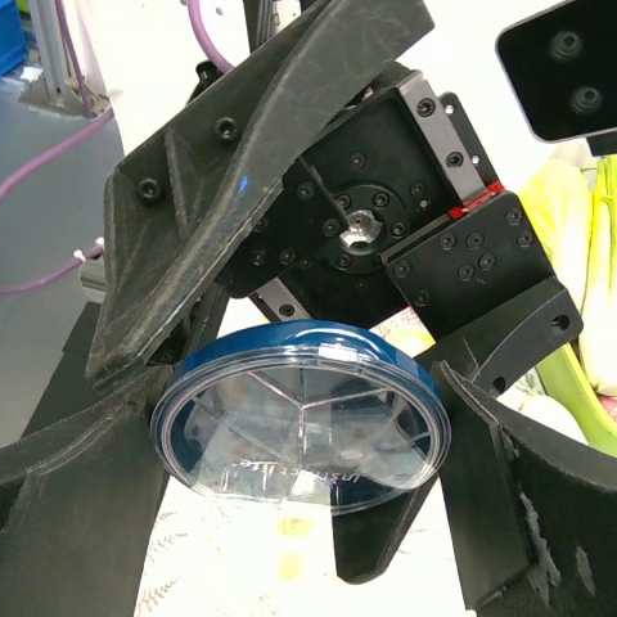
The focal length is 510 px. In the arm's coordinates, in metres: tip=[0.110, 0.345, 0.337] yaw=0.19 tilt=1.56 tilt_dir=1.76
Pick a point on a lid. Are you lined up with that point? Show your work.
Lid: pixel (304, 411)
Spot straight below the gripper: (221, 590)
Gap right in the image: about -0.004 m
Gap up in the image: about -0.023 m, after correcting for the viewing angle (in raw pixels, the point is above the landing spot)
Image right, in the arm's axes = (cos(yaw), sin(yaw)) = (cos(0.19), sin(0.19)) = (0.982, 0.189)
Image up, in the arm's axes = (-sin(yaw), cos(yaw)) = (-0.189, 0.982)
Move = gap right * image right + gap up * image up = -0.004 * (0.982, 0.189) + (-0.023) * (-0.189, 0.982) = (0.000, -0.023) m
Goal = tip + move = (0.110, 0.345) + (0.000, -0.023) = (0.110, 0.322) m
Distance to move = sqrt(0.000^2 + (-0.023)^2) = 0.023 m
Lined up (within 0.02 m)? 0.023 >= 0.02, so no
